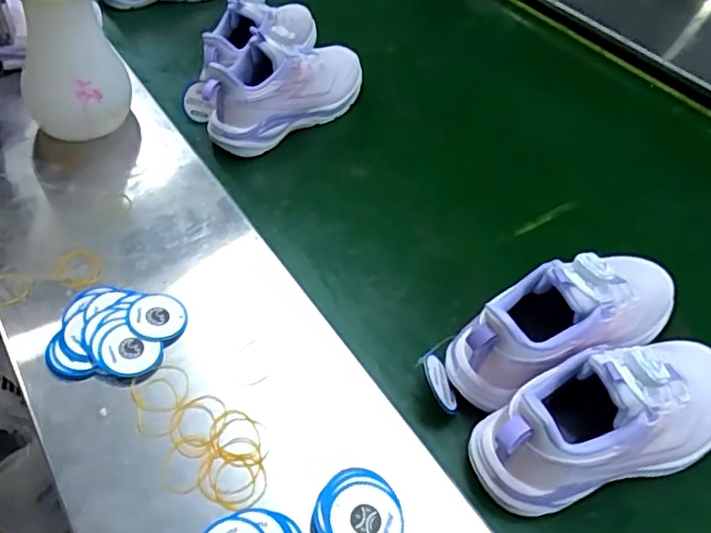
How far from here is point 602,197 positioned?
66.7 centimetres

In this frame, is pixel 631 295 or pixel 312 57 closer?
pixel 631 295

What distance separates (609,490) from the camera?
47.8 cm

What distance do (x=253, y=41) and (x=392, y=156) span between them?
0.653 feet

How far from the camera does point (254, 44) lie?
2.121 ft

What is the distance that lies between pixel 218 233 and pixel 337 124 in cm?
24.1

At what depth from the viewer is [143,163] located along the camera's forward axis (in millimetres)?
630

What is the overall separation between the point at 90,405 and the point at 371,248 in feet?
0.97

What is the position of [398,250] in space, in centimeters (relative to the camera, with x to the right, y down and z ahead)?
(4.0, -1.6, 60.7)

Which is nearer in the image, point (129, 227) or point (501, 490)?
point (501, 490)

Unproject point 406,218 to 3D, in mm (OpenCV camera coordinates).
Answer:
(50, -49, 636)

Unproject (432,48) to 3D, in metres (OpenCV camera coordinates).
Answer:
(0.103, -0.299, 0.850)

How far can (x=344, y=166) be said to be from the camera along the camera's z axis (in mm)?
684

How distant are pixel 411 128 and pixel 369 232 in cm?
18.5

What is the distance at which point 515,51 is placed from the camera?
0.84m

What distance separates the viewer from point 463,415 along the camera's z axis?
1.669 ft

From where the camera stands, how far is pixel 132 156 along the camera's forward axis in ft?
2.05

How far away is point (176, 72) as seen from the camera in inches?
29.81

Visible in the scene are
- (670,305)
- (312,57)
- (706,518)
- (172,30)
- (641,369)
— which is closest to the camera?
(641,369)

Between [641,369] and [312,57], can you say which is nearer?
[641,369]

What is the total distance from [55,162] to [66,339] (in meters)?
0.23

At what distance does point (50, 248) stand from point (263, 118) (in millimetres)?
261

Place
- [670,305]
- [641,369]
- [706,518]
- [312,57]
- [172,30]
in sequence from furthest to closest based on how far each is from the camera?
[172,30], [312,57], [670,305], [706,518], [641,369]
